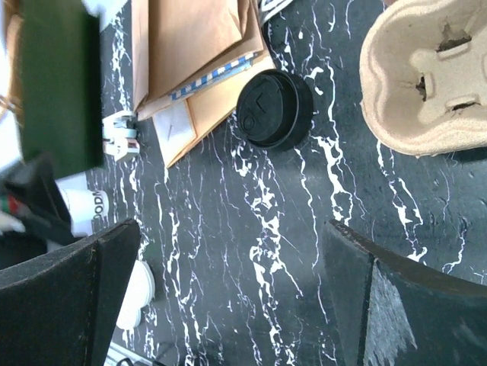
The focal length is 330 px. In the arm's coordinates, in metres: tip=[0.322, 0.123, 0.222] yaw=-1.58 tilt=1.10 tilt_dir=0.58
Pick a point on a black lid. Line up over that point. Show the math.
Black lid: at (274, 101)
Going straight down, the gripper lands at: (406, 200)
Gap right in the picture ≈ -0.116 m
Gap up in the picture ≈ 0.099 m
Picture right, in the arm's axes = (cos(yaw), sin(yaw)) = (cos(-1.58), sin(-1.58)) = (-0.009, -1.000)
Picture up, in the arm's axes = (-sin(yaw), cos(yaw)) = (1.000, -0.009)
Move = gap right · picture right + gap up · picture up = -0.116 · (-0.009, -1.000) + 0.099 · (1.000, -0.009) = (0.100, 0.115) m
Goal = tip + move = (0.322, 0.123) + (0.100, 0.115) = (0.422, 0.238) m
Length of the move = √(0.100² + 0.115²) = 0.152 m
Already lined up (within 0.02 m)? 0.152 ≥ 0.02, so no
